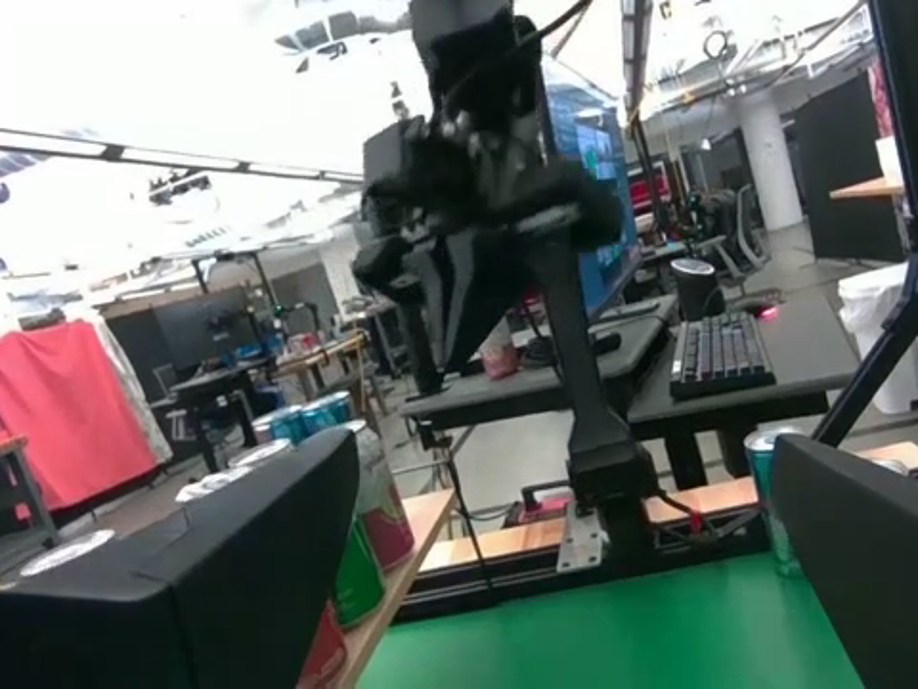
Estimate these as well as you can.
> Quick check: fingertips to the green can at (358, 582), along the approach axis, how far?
26.8 cm
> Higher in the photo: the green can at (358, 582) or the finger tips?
the finger tips
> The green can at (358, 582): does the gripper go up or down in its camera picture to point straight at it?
down
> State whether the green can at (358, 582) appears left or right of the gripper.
left
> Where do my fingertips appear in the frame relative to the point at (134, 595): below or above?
above
